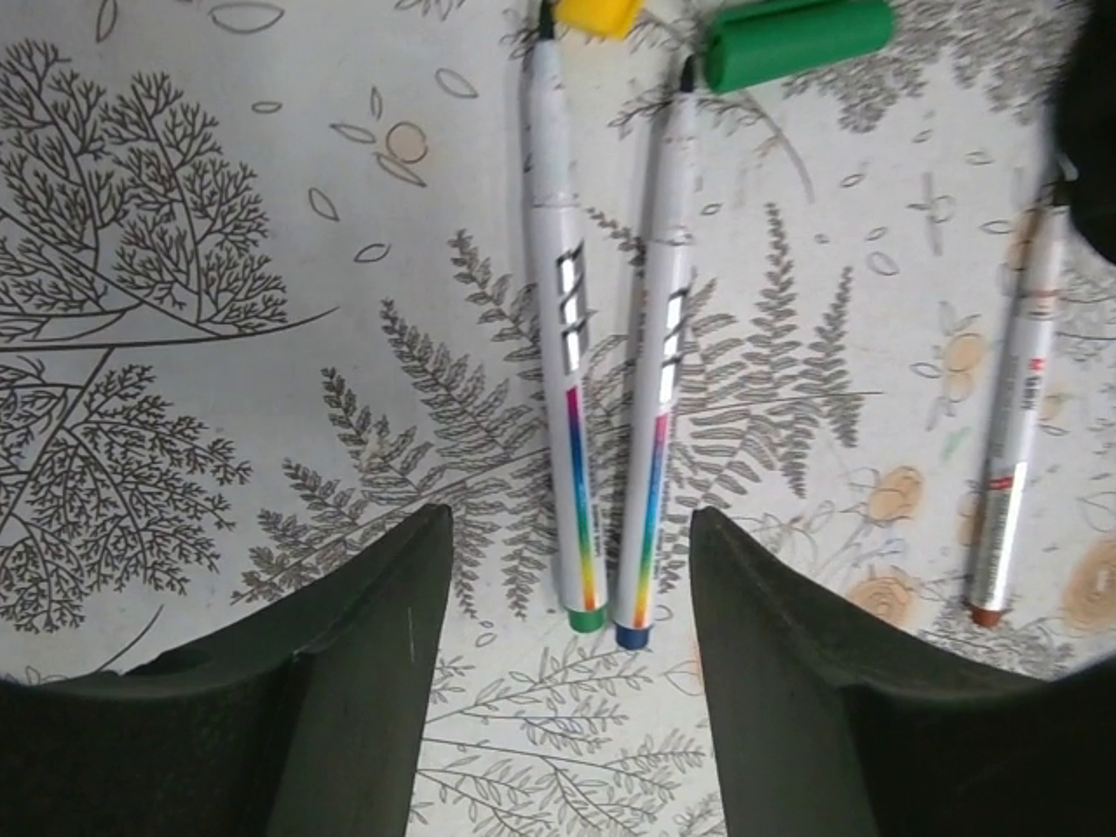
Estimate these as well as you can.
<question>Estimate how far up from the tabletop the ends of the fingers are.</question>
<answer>26 mm</answer>
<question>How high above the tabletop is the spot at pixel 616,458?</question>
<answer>0 mm</answer>
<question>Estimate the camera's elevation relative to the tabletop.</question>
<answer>152 mm</answer>
